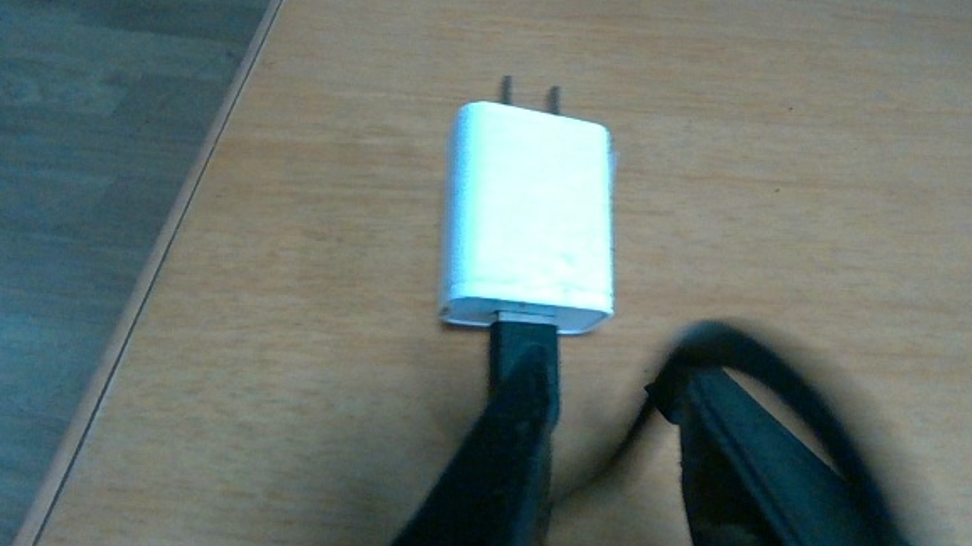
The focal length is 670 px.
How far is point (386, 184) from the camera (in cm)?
19.5
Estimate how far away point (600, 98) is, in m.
0.237
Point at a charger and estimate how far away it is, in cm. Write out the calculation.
Position in the image: (524, 221)
Endpoints: (444, 213), (614, 222)
Size in the image = √((614 - 444)² + (222 - 213)²) = 170 px
Real size ≈ 4.1 cm
Distance from the camera = focal length × real size / size in the image = 670 × 4.1 / 170 = 16.2 cm
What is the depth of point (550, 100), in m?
0.233
